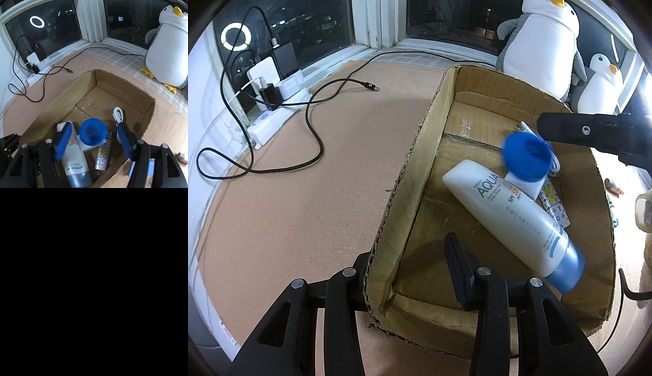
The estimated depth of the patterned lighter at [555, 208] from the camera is 13.6 centimeters.
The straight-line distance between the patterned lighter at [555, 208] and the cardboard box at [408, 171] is 14.9 centimeters.
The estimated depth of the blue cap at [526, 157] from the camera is 13.2 centimeters.
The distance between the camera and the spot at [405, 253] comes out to 12.5 centimeters.
